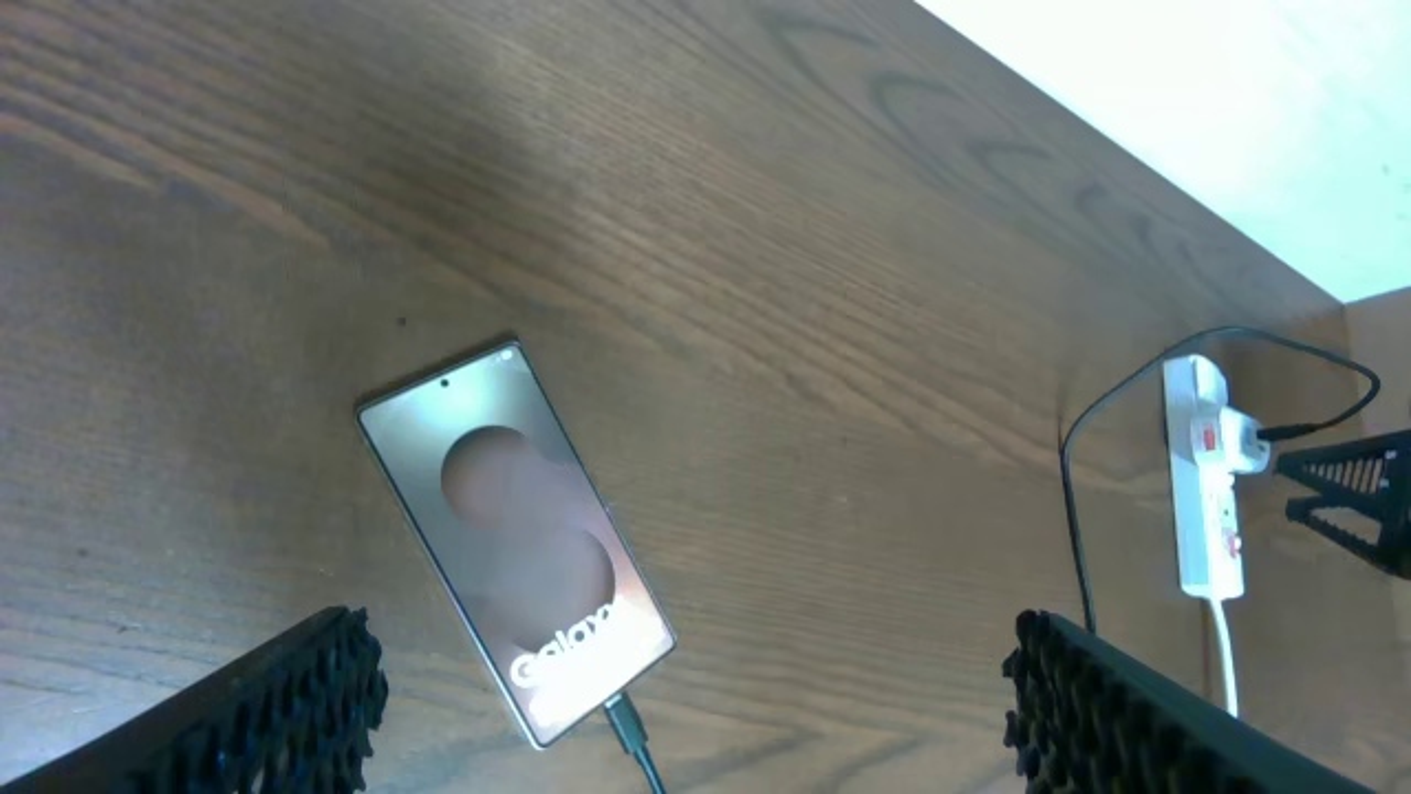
Input: narrower than 6 inches, the phone?
Output: yes
Input: length the phone please
Round it.
Output: 6 inches.
